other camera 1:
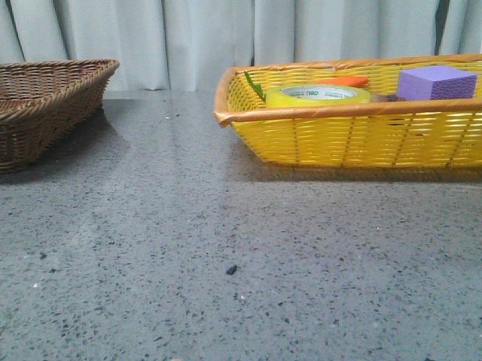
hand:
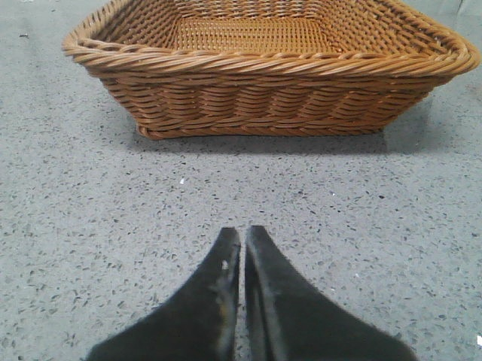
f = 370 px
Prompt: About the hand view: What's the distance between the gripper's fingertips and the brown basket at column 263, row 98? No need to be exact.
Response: Around 5 inches.

